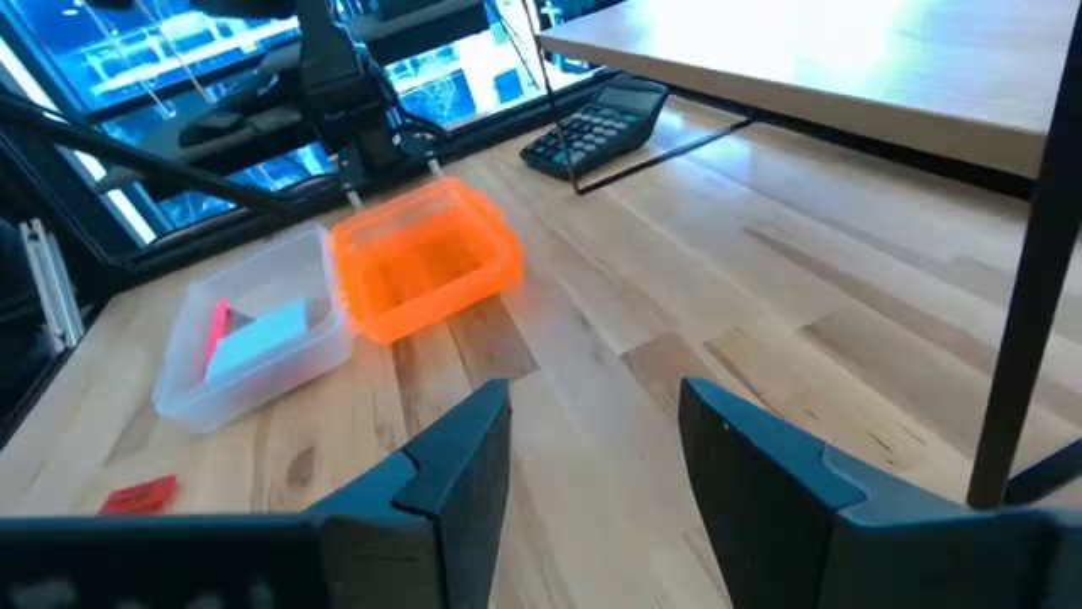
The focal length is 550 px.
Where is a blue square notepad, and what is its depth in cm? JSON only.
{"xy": [273, 323], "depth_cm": 41.9}
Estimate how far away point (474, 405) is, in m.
0.091
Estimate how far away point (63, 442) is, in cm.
41.4
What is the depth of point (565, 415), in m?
0.303
